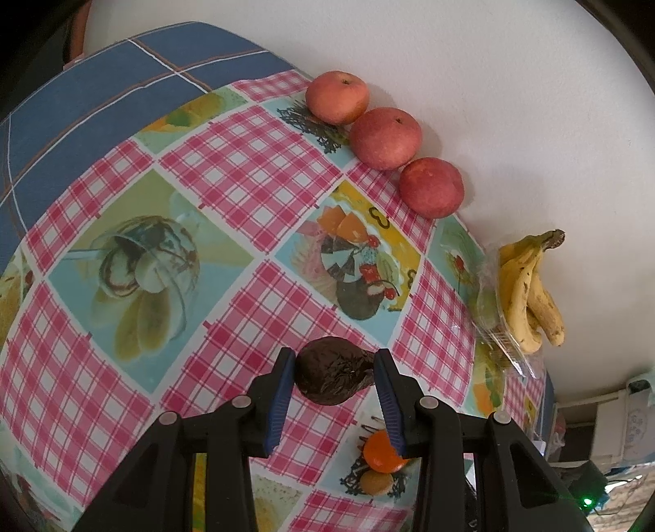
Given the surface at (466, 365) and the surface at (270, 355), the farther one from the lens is the surface at (466, 365).
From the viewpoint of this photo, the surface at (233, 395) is 6 inches away.
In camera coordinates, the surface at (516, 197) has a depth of 11 inches.
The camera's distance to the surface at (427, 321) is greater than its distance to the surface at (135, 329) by 5 inches.
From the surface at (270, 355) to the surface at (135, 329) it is 4 inches.
